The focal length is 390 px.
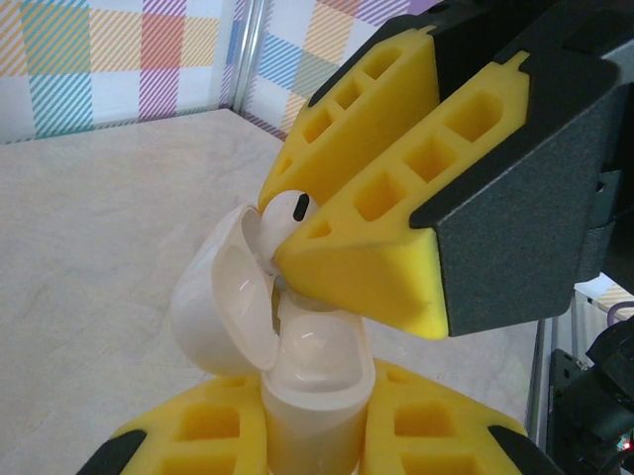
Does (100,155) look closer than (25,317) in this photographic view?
No

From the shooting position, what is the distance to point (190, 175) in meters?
0.590

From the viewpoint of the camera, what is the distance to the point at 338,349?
0.250 ft

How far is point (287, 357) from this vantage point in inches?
2.84

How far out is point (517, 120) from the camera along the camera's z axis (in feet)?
0.208

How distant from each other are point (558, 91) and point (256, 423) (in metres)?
0.072

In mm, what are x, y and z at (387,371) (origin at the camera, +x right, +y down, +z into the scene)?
(15, 26, 76)

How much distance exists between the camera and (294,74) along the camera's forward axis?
31.97 inches

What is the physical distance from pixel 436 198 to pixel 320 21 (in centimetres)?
79.3

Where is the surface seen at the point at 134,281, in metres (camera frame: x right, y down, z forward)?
(-0.183, 0.044, 0.400)

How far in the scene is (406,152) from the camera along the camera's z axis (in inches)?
3.04

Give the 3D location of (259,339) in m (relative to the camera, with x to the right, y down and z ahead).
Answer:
(-0.009, 0.018, 0.069)

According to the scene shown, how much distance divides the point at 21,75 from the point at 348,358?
0.624 meters

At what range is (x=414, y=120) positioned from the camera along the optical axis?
0.338ft

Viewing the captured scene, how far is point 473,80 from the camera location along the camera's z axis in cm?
7.6

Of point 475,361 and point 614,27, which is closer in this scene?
point 614,27

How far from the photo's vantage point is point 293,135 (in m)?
0.111

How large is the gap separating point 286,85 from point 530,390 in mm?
704

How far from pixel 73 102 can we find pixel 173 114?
0.209 metres

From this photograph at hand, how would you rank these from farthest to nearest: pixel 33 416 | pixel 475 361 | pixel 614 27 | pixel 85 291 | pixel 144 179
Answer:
pixel 144 179 > pixel 475 361 > pixel 85 291 > pixel 33 416 > pixel 614 27

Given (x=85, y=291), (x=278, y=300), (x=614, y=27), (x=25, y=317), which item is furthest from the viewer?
(x=85, y=291)

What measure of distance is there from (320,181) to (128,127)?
646 mm

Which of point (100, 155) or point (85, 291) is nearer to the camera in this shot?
point (85, 291)
